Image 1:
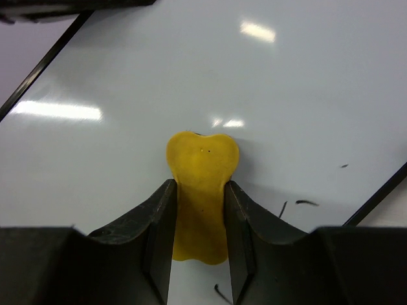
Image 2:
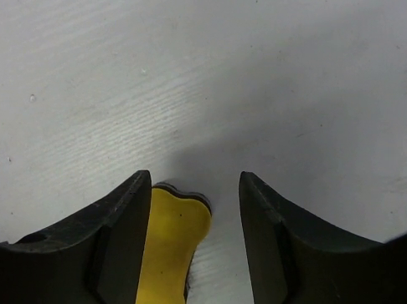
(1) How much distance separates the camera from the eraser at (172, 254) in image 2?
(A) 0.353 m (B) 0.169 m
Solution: B
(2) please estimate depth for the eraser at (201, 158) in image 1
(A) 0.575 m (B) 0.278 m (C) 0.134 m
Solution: C
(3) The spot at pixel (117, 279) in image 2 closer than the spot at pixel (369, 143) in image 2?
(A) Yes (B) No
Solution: A
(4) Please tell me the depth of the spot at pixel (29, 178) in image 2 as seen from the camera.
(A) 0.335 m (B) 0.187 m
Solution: B
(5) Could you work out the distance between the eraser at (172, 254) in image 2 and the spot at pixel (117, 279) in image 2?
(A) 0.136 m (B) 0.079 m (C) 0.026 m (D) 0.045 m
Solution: B
